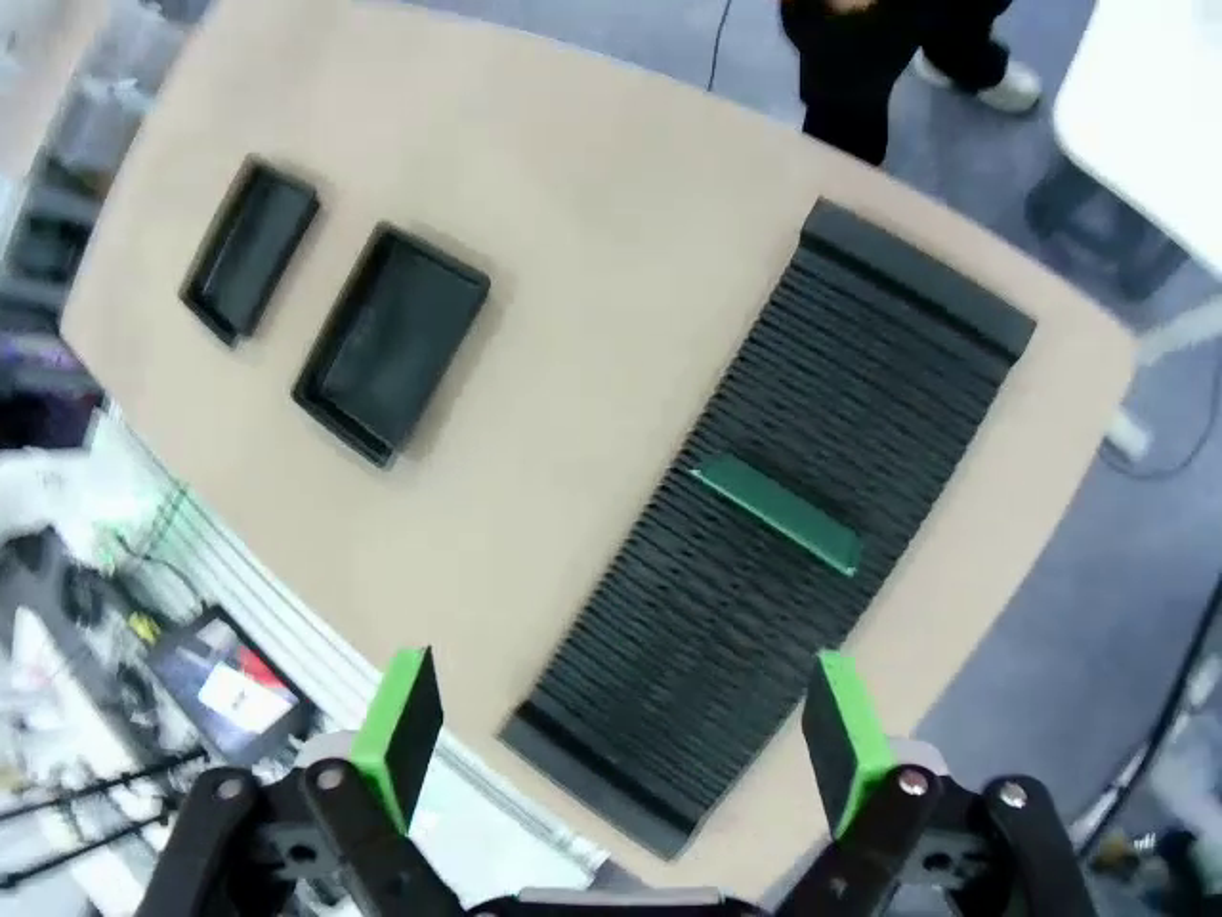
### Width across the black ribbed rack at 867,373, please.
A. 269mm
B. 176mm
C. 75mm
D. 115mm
B

